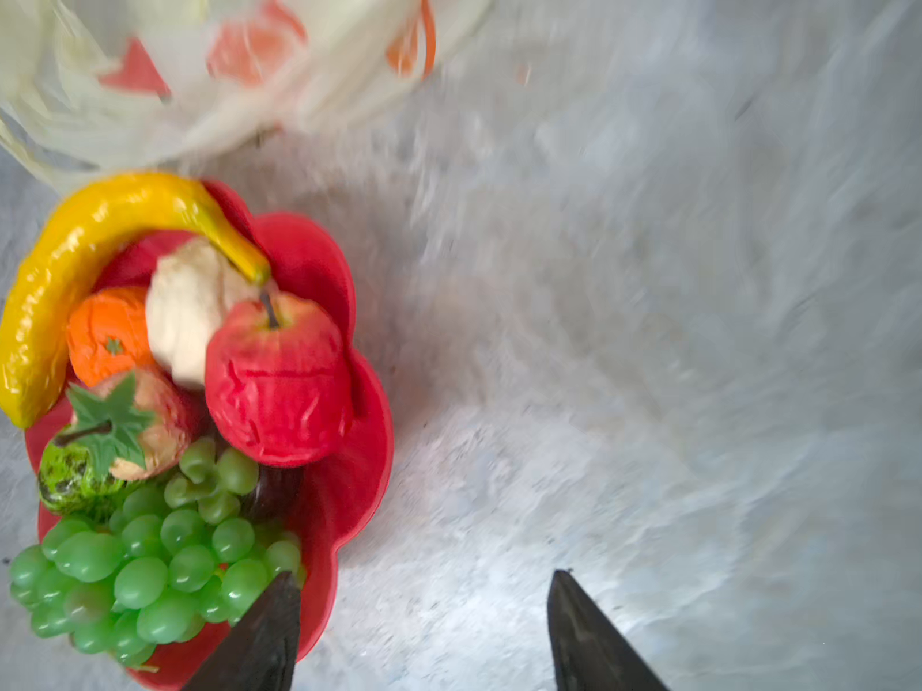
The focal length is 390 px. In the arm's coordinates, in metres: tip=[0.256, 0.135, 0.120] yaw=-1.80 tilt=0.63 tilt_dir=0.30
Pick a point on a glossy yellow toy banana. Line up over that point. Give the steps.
Glossy yellow toy banana: at (65, 251)
Where the gripper would land: (502, 483)
Offset right in the image: about -0.216 m
Offset up in the image: about 0.113 m
Image right, in the arm's axes = (cos(yaw), sin(yaw)) = (cos(-1.80), sin(-1.80)) = (-0.227, -0.974)
Image up, in the arm's axes = (-sin(yaw), cos(yaw)) = (0.974, -0.227)
Move = offset right * image right + offset up * image up = -0.216 * (-0.227, -0.974) + 0.113 * (0.974, -0.227) = (0.159, 0.185) m
Target = tip + move = (0.256, 0.135) + (0.159, 0.185) = (0.415, 0.320) m
Distance to move = sqrt(0.159^2 + 0.185^2) = 0.244 m
Lined up to begin with (within 0.02 m)? 0.244 >= 0.02, so no
